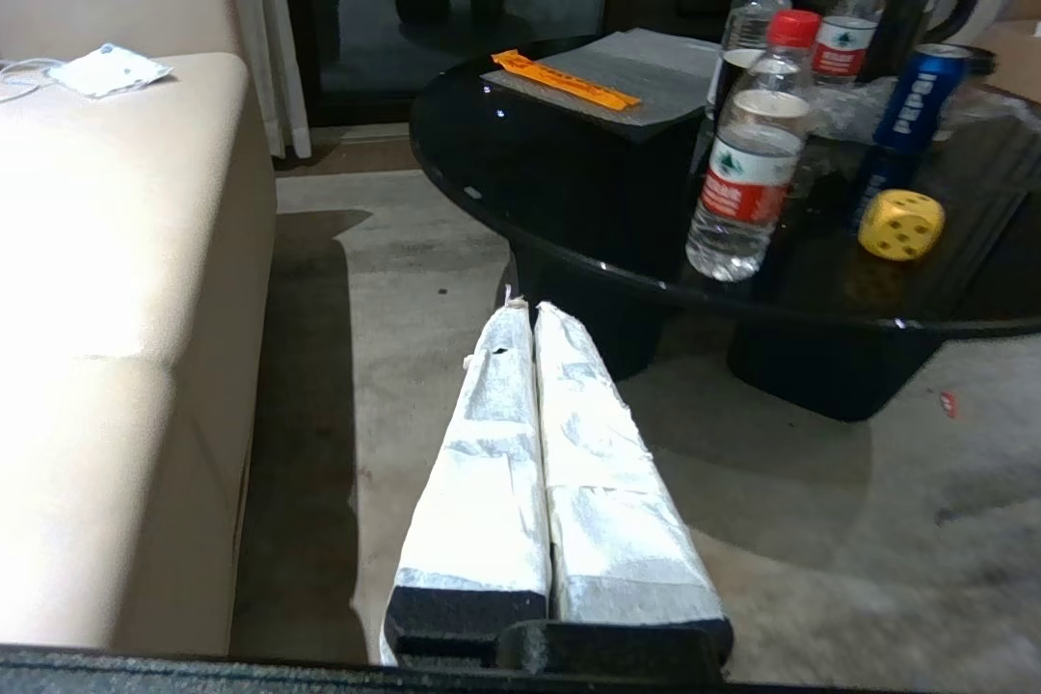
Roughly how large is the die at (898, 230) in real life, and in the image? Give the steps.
True size: about 6.4 cm
Endpoints: (885, 257), (917, 193)
Size in pixels = sqrt((917 - 885)^2 + (257 - 193)^2) = 72 px
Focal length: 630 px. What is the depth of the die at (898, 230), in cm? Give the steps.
Distance from the camera = focal length * true size / size in pixels = 630 * 6.4 / 72 = 56.0 cm
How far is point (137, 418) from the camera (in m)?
0.45
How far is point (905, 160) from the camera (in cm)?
77.2
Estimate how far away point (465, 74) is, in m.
1.00
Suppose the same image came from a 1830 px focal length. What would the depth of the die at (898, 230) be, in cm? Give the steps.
Distance from the camera = focal length * true size / size in pixels = 1830 * 6.4 / 72 = 162.7 cm
